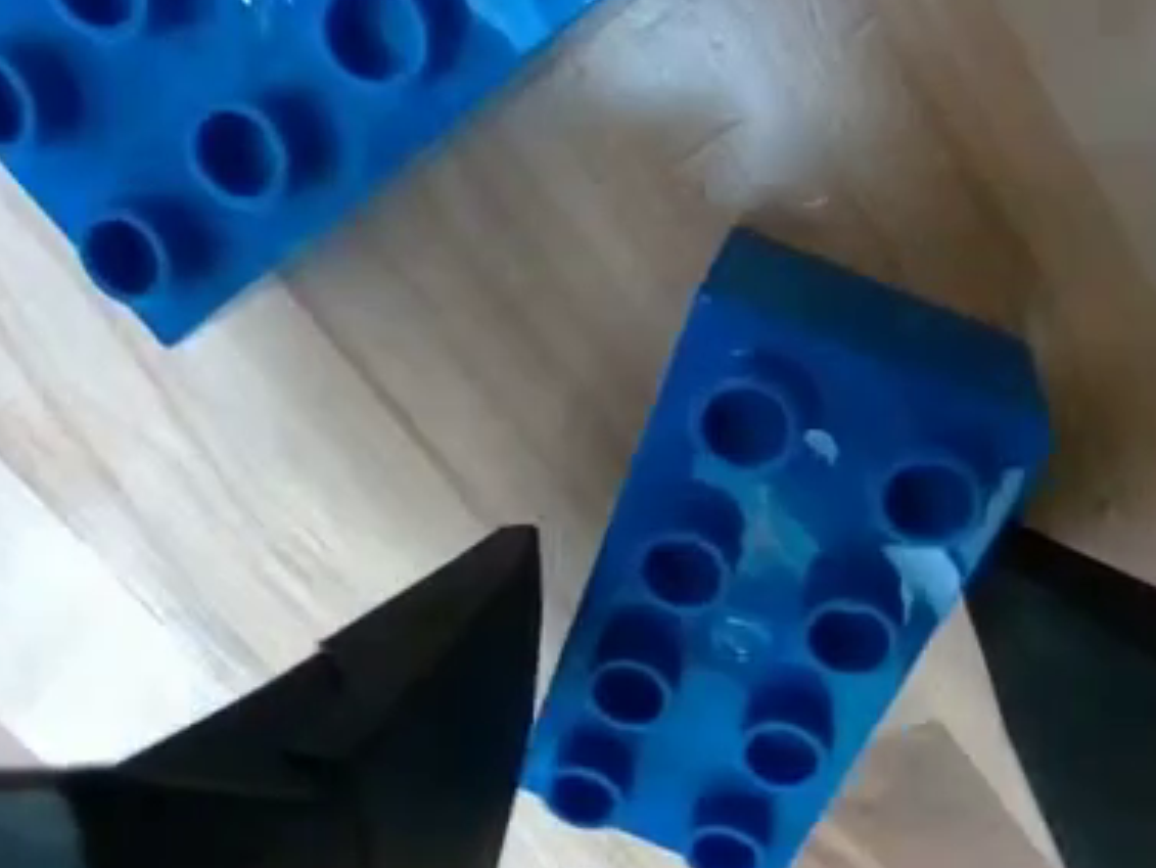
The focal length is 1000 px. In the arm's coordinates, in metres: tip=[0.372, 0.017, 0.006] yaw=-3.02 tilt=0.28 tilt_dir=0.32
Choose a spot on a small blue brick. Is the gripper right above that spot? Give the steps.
Small blue brick: at (777, 608)
Spot straight below the gripper: (757, 574)
Error right in the picture: about 0.005 m
Error up in the picture: about 0.008 m (measured in the arm's xy plane; from this camera angle, the point appears below the landing spot)
Picture right, in the arm's axes = (cos(yaw), sin(yaw)) = (cos(-3.02), sin(-3.02)) = (-0.993, -0.121)
Picture up, in the arm's axes = (-sin(yaw), cos(yaw)) = (0.121, -0.993)
Move = error right * picture right + error up * picture up = 0.005 * (-0.993, -0.121) + 0.008 * (0.121, -0.993) = (-0.004, -0.009) m
New position = tip + move = (0.372, 0.017) + (-0.004, -0.009) = (0.368, 0.008) m
Distance to move = sqrt((-0.004)^2 + (-0.009)^2) = 0.010 m
Lined up (within 0.02 m)? 0.010 < 0.02, so yes
